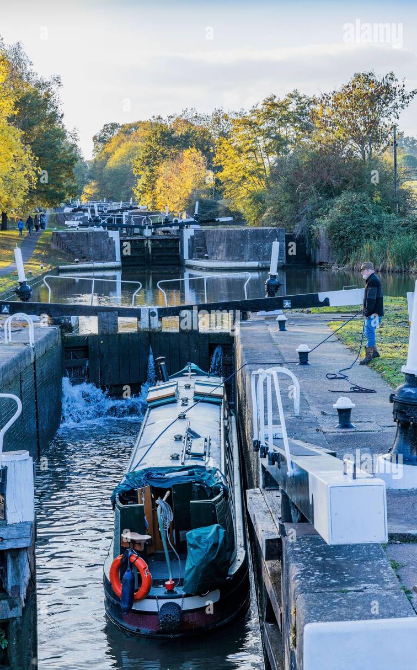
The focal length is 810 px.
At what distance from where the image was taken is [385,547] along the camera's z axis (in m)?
5.40

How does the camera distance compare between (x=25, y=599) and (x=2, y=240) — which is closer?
(x=25, y=599)

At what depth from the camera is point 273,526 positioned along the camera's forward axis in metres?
6.18

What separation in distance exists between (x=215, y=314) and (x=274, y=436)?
17.9 metres

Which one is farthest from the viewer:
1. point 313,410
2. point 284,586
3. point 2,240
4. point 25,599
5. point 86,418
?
point 2,240

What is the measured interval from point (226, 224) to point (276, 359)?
41894 mm

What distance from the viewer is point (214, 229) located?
1779 inches

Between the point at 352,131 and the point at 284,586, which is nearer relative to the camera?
the point at 284,586

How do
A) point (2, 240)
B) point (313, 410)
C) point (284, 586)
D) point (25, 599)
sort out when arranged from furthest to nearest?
point (2, 240) → point (313, 410) → point (25, 599) → point (284, 586)

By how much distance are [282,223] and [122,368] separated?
30.4 metres

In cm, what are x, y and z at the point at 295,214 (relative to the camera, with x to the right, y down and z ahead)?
(505, -696, 4703)

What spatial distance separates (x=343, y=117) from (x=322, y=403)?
40271 mm

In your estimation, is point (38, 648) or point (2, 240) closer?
point (38, 648)

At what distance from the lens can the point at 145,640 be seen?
27.2 feet

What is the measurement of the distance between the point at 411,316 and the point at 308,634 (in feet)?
8.99

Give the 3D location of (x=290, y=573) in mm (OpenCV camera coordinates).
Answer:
(508, 1470, 4986)

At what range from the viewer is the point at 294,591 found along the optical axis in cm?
476

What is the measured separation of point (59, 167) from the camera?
168 feet

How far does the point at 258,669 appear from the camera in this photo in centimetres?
789

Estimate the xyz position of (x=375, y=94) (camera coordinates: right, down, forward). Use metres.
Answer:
(9.55, -13.70, 46.56)

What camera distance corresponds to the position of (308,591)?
4670 mm

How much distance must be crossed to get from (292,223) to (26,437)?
115ft

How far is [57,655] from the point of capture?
26.8ft
